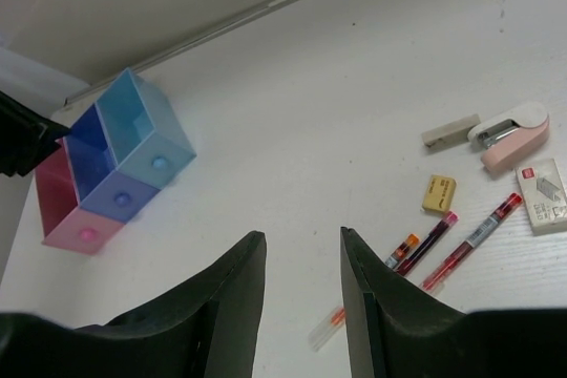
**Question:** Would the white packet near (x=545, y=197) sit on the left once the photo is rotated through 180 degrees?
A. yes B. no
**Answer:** A

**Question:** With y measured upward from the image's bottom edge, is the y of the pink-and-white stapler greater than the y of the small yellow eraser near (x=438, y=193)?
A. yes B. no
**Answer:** A

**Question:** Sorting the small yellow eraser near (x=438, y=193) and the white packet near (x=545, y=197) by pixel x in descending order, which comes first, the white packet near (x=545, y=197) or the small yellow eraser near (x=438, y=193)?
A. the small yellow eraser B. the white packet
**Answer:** B

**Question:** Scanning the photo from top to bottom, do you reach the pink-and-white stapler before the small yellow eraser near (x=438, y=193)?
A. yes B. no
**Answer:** A

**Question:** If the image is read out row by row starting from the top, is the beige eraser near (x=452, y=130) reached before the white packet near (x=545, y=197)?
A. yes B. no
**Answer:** A

